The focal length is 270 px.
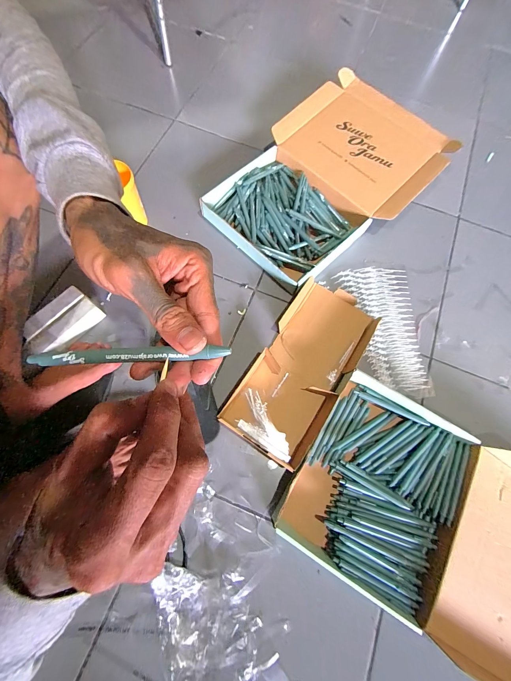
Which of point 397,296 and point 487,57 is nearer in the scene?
point 397,296

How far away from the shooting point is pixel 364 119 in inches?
25.53

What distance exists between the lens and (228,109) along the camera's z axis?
75.9cm

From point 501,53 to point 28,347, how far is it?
1.561 m

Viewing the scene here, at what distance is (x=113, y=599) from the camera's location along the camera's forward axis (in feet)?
1.364

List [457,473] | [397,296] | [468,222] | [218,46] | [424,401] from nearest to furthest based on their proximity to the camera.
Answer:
[457,473], [424,401], [397,296], [468,222], [218,46]

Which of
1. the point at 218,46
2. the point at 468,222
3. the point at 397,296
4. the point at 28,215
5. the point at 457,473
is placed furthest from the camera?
the point at 218,46

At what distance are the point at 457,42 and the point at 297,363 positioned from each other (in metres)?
1.221

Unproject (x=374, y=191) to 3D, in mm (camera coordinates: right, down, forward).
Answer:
(270, -339, 611)

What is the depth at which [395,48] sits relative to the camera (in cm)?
86.8

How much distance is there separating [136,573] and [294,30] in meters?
1.354

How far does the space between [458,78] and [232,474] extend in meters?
1.298

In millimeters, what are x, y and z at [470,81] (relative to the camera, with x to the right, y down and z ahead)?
(656, -790, 817)

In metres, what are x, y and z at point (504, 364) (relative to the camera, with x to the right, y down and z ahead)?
(0.526, 0.050, 0.566)

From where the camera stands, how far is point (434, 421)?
488mm

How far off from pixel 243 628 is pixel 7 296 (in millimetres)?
565

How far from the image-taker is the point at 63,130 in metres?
0.197

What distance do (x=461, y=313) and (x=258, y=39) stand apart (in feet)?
3.413

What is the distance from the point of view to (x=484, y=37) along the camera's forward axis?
881 millimetres

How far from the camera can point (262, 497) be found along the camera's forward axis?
1.555 feet

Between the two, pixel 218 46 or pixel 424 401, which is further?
pixel 218 46

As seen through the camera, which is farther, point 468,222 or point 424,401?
point 468,222

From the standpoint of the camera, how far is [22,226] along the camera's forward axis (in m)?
0.293
